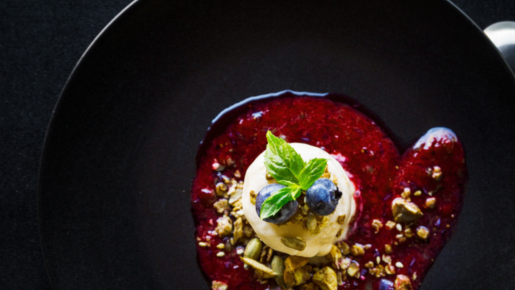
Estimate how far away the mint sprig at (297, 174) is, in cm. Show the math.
Opposite edges: (267, 130), (267, 217)
Real size: about 4.0 cm
Size in the image = 217 - 130 = 87 px
Focal length: about 820 px
Distance from the camera = focal length * real size / size in the image = 820 * 4.0 / 87 = 37.7 cm
